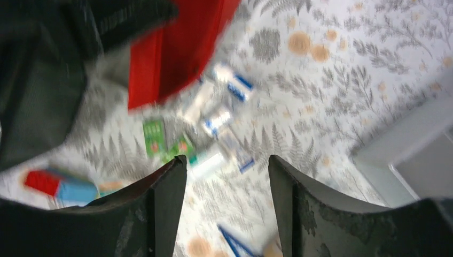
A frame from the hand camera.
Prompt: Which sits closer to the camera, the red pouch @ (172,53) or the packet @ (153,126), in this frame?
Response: The red pouch is closest.

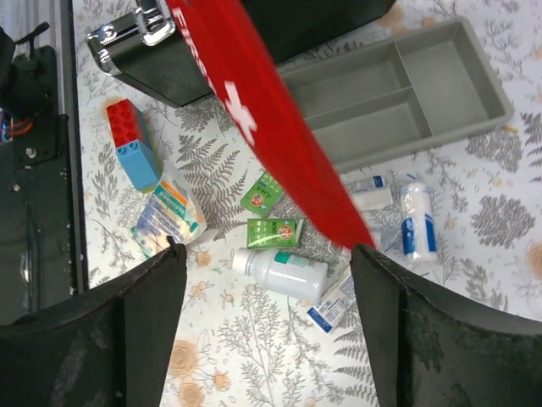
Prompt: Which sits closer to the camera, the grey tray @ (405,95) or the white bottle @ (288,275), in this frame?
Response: The white bottle is closest.

